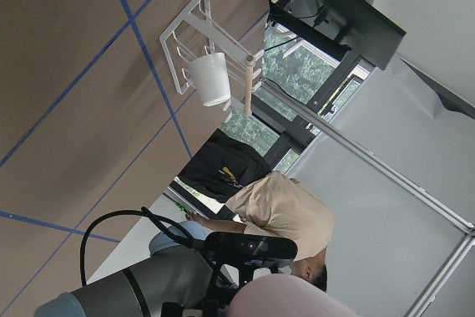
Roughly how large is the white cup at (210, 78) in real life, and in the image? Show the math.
True size ≈ 8.8 cm
Opposite edges: (204, 56), (217, 104)
Size in pixels = √((217 − 204)² + (104 − 56)²) = 50 px
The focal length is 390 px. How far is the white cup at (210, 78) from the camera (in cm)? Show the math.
Depth = focal length × true size ÷ size in pixels = 390 × 8.8 ÷ 50 = 68.6 cm
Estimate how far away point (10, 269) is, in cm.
85.7
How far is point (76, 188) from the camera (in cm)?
86.1
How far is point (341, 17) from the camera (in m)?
1.067
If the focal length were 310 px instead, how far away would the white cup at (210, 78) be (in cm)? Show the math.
Depth = focal length × true size ÷ size in pixels = 310 × 8.8 ÷ 50 = 54.6 cm
